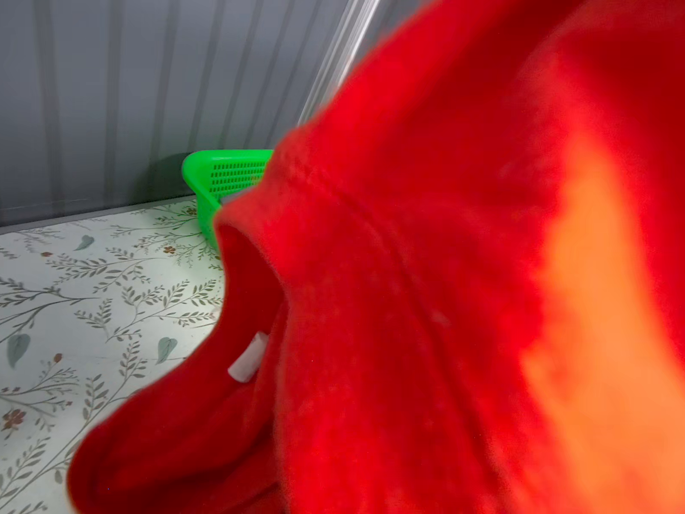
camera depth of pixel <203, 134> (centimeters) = 46
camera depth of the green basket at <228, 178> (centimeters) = 48
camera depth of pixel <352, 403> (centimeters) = 8
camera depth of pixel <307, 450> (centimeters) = 7
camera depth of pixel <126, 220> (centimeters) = 40
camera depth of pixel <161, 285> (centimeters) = 36
